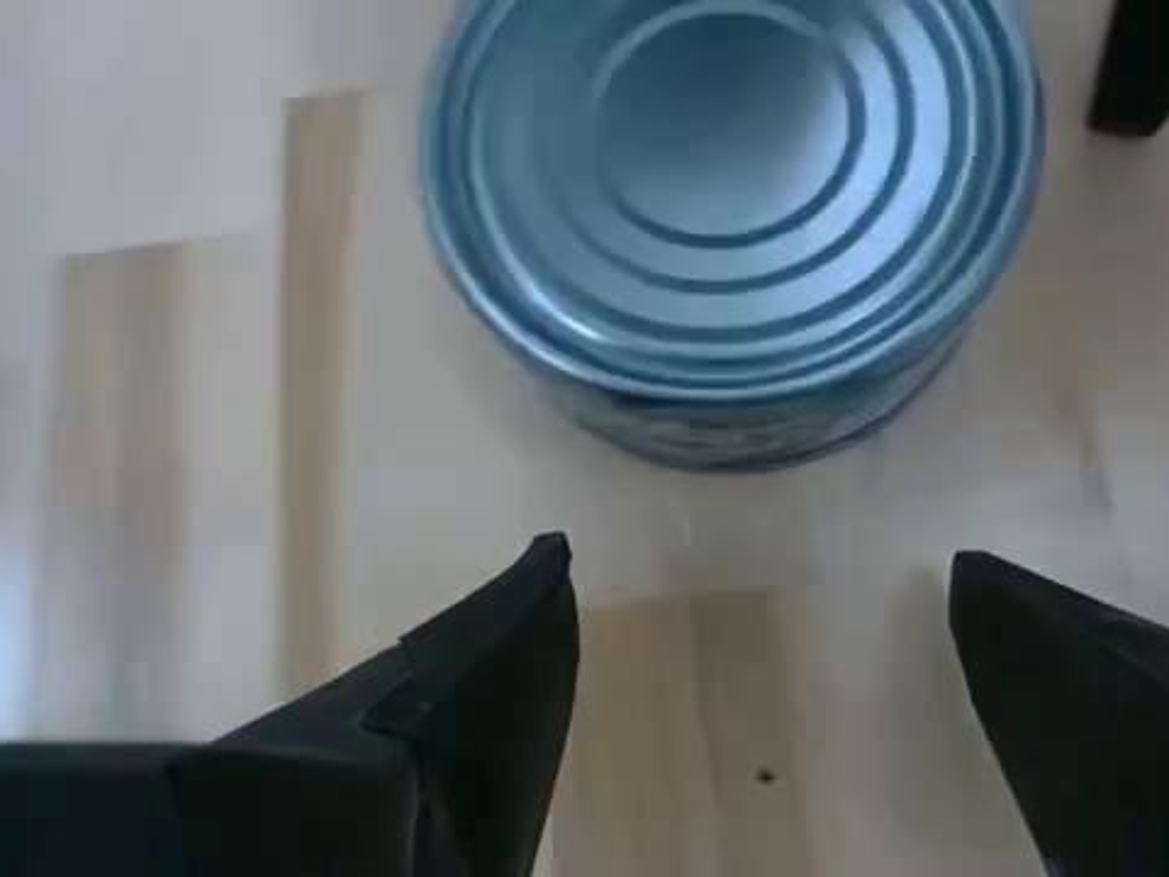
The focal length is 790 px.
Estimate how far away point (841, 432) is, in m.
0.12
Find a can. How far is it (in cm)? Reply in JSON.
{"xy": [729, 174], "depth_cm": 9.5}
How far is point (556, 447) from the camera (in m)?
0.13
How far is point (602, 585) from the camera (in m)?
0.12
